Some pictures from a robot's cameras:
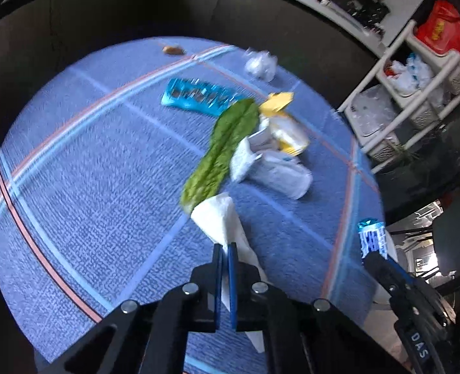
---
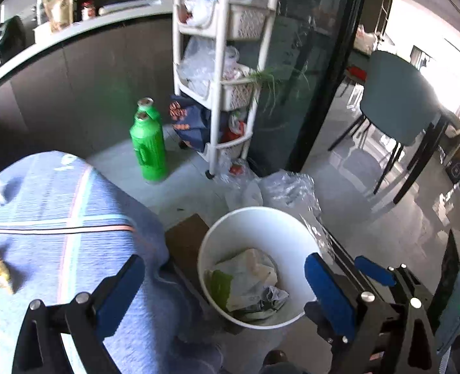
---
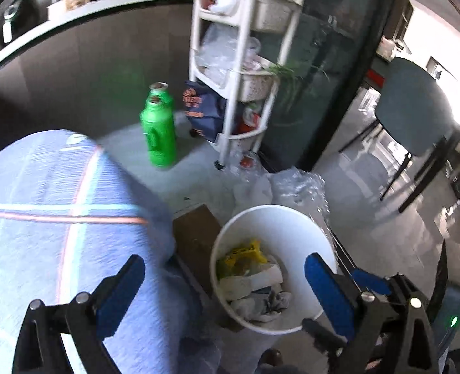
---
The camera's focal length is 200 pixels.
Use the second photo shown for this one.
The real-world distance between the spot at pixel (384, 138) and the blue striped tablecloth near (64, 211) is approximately two hundred sixty-three centimetres.
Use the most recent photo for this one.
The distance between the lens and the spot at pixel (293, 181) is seventy-six centimetres.
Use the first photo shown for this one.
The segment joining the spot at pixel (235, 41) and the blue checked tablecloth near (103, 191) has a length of one hundred two centimetres.
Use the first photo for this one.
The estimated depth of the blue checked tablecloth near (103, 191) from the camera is fourteen centimetres.
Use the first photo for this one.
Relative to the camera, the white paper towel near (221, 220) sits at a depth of twelve centimetres.
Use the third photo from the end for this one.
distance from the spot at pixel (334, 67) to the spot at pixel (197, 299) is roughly one hundred twenty-three centimetres
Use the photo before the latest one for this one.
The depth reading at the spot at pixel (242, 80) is sixty-three centimetres.
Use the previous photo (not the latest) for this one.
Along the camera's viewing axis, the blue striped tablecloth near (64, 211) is eighteen centimetres out.
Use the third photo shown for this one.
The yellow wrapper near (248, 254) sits thirty-nine centimetres from the camera.
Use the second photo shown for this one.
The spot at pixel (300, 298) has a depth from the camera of twenty-nine centimetres.
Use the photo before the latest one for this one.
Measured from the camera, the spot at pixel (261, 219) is thirty-four centimetres away.
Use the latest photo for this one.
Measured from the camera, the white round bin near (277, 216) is thirty-three centimetres away.
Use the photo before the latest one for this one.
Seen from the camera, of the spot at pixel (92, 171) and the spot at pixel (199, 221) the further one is the spot at pixel (199, 221).
